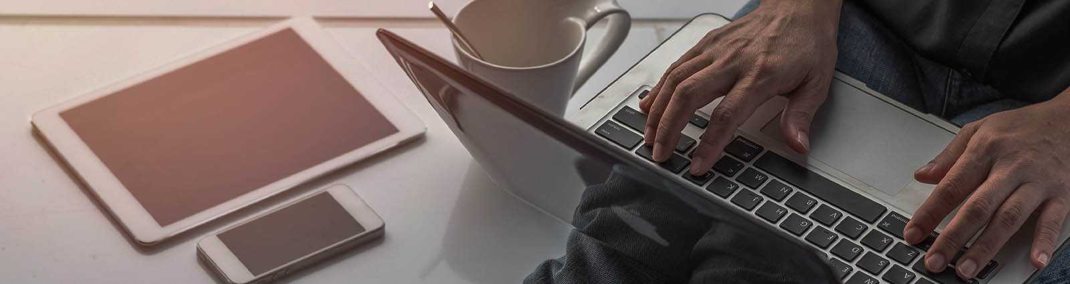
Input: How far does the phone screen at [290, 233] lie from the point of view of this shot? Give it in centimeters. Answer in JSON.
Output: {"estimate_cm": 117}
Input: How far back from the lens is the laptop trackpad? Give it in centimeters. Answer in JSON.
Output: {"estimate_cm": 125}
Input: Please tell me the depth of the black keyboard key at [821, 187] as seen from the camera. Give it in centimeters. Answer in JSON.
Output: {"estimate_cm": 120}
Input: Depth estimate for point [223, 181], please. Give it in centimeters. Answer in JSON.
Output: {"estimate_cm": 122}
